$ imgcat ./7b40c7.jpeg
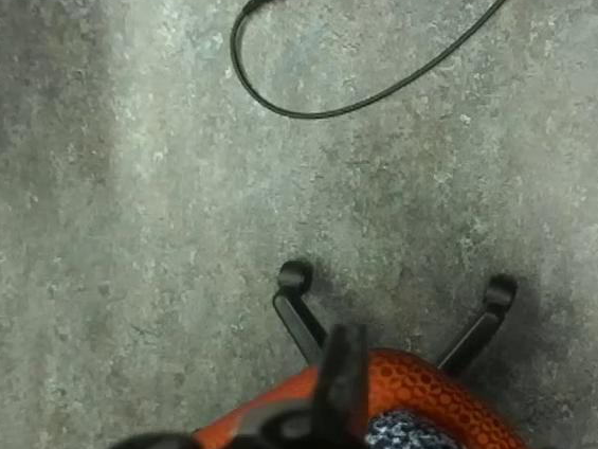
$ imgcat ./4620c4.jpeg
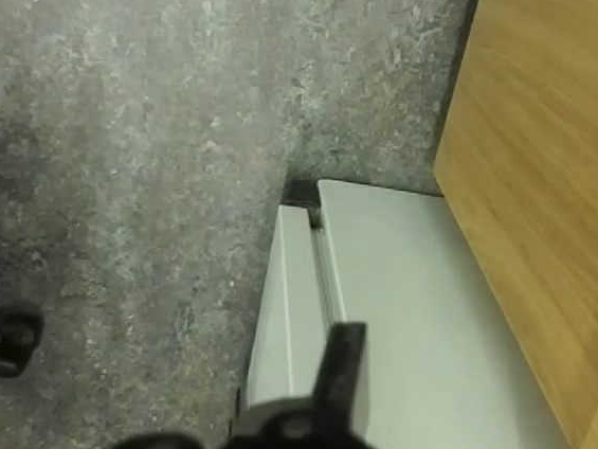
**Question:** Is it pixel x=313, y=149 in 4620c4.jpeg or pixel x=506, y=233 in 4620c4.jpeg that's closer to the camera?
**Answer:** Pixel x=506, y=233 in 4620c4.jpeg

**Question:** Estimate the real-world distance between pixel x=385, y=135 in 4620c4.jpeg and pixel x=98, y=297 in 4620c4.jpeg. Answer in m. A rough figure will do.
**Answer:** 0.5 metres

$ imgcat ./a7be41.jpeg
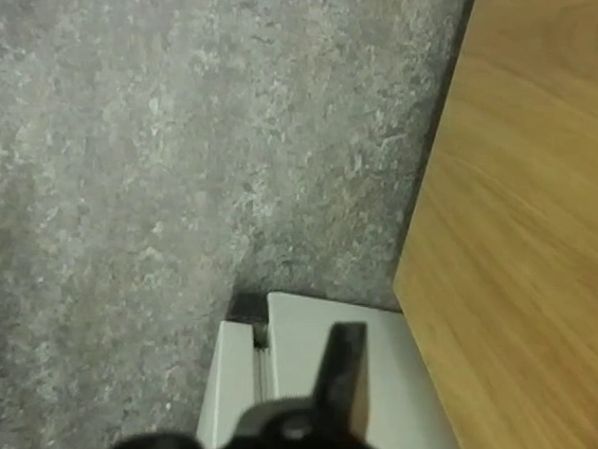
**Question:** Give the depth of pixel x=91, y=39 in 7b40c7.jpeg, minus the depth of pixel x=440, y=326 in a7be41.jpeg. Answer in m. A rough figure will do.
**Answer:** 0.7 metres

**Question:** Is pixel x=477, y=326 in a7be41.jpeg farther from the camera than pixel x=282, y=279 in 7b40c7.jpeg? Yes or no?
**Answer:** No

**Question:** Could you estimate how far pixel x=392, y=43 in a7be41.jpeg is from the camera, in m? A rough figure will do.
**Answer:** 1.0 metres

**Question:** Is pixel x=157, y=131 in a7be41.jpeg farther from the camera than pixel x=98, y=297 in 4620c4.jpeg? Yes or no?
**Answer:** No

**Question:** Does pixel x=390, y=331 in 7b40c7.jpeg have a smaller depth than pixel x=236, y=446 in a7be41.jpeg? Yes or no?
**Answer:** No

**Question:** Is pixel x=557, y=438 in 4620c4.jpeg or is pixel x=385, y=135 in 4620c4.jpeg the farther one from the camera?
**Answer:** Pixel x=385, y=135 in 4620c4.jpeg

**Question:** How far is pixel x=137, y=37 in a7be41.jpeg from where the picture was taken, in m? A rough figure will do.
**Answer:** 1.0 metres

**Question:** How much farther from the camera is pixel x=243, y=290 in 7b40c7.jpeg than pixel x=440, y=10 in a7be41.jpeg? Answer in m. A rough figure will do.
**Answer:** 0.5 metres

